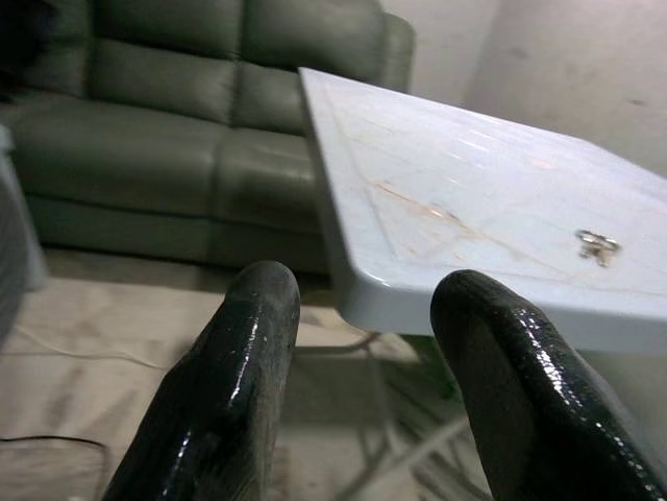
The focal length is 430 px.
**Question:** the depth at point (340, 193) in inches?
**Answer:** 14.7

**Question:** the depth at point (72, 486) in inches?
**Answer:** 31.0

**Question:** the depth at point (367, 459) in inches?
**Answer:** 36.1

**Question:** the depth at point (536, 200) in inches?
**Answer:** 20.2

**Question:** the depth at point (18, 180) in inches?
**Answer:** 40.4

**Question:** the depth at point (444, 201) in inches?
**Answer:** 16.9

